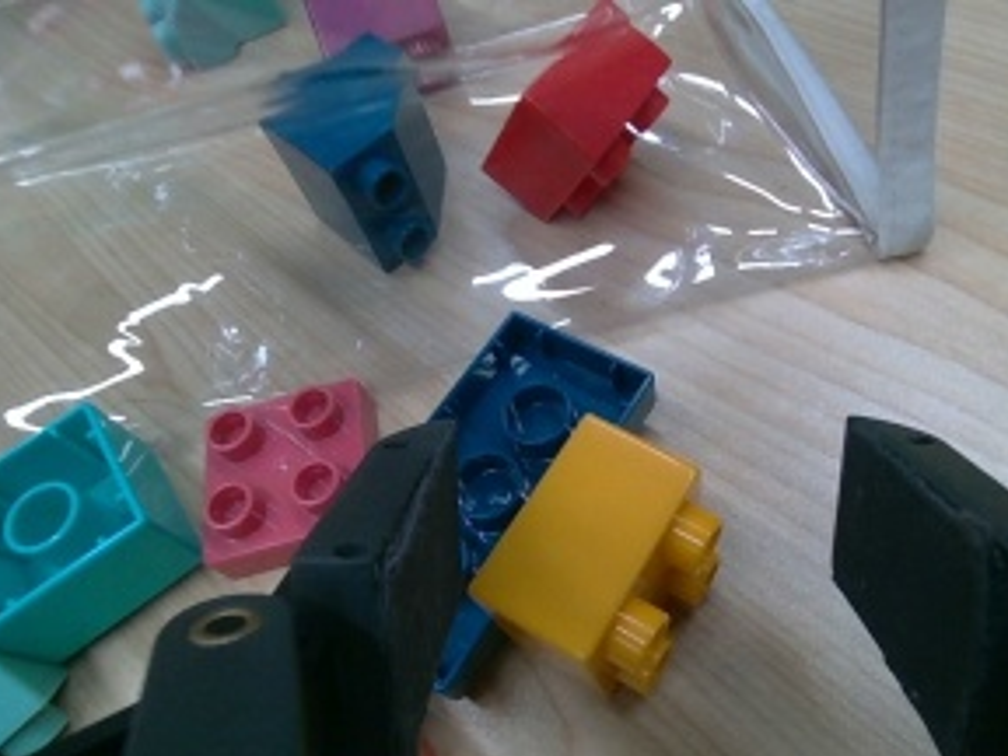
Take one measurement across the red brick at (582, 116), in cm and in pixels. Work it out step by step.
True span ≈ 2.3 cm
Opposite edges: (535, 77), (629, 156)
Apparent span = sqrt((629 - 535)^2 + (156 - 77)^2) = 123 px
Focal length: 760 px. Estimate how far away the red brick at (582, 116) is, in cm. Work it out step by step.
Depth = focal length * true span / apparent span = 760 * 2.3 / 123 = 14.2 cm
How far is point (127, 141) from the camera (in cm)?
21.0
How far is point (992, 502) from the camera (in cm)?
7.2
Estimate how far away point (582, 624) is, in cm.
9.7
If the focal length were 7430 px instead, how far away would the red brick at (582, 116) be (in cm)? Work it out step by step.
Depth = focal length * true span / apparent span = 7430 * 2.3 / 123 = 138.9 cm
